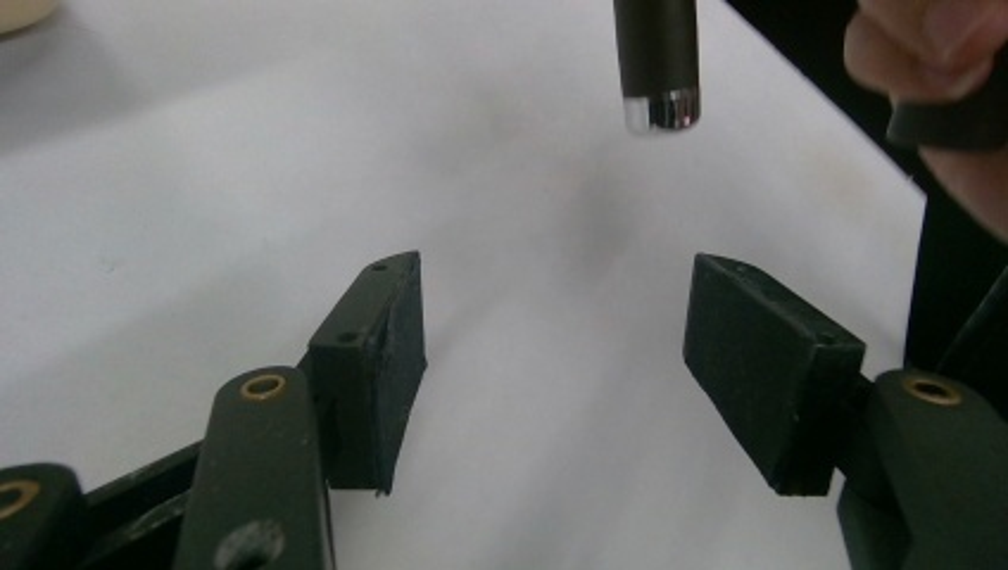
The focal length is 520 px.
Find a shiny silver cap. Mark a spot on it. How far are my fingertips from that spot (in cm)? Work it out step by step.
Where the fingertips would meet: pixel (550, 294), depth ≈ 11.2 cm
Shiny silver cap: pixel (666, 112), depth ≈ 14.1 cm
Ahead = object depth − fingertip depth = 14.1 − 11.2 = 2.9 cm
Right of the fingertips ≈ 3.5 cm
Down from the fingertips ≈ -4.9 cm
Distance = √(ahead² + right² + down²) = √(2.9² + 3.5² + (-4.9)²) = 6.7 cm
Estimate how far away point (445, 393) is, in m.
0.145
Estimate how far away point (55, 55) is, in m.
0.138
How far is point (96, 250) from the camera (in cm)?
12.2
